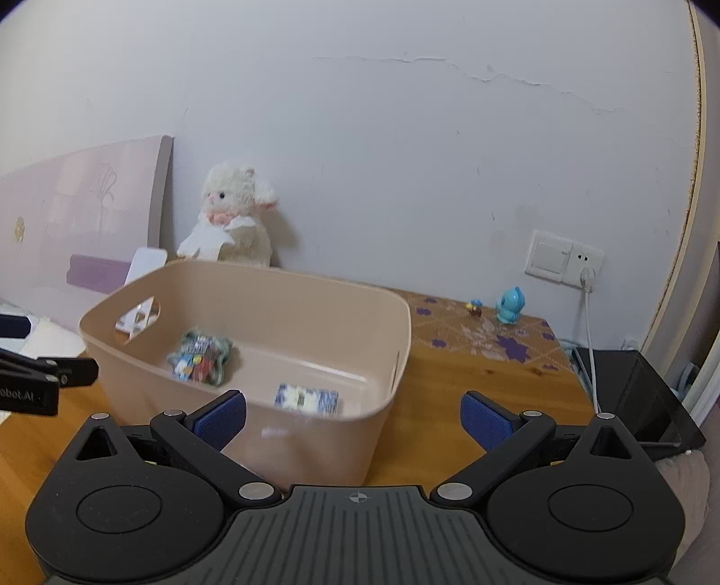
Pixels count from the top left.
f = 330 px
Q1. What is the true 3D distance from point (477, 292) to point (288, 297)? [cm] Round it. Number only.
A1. 41

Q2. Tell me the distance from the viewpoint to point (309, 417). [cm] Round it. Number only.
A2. 19

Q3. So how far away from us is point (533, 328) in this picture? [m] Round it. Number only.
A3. 0.59

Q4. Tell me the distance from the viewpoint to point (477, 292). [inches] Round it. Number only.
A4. 25

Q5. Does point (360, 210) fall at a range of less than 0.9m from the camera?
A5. Yes

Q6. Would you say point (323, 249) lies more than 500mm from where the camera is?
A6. Yes

